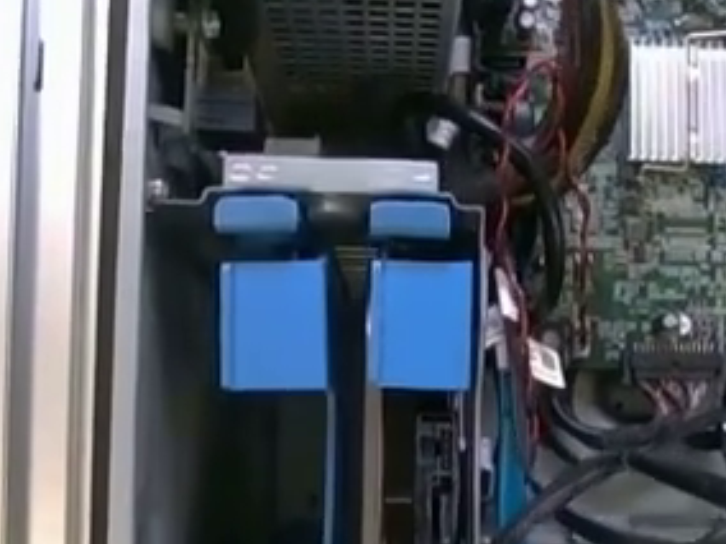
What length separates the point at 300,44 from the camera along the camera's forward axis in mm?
285

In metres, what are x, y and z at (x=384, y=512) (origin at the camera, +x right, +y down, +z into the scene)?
(0.005, 0.050, 0.206)

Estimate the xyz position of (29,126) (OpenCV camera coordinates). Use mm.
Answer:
(-117, -51, 375)

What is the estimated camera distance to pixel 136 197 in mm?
199

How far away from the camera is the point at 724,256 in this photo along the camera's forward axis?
34.5cm

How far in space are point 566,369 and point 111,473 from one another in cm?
19.4

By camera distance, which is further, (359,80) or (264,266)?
(359,80)

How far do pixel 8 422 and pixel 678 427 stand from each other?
22.9 cm

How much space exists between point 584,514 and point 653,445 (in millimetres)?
33

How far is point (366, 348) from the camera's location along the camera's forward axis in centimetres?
21.8

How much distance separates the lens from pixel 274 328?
20.8cm

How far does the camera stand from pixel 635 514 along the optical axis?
1.121 feet

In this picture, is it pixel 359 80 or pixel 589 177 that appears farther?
pixel 589 177

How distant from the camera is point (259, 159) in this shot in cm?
21.3

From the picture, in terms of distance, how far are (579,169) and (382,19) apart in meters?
0.074

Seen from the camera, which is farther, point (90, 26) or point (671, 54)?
point (90, 26)

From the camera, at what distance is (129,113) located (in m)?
0.202

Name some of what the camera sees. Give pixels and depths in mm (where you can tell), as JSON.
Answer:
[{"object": "open computer case", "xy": [134, 254], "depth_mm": 197}, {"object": "light blue cable", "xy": [512, 478]}, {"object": "disk", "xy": [423, 537], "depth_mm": 205}]
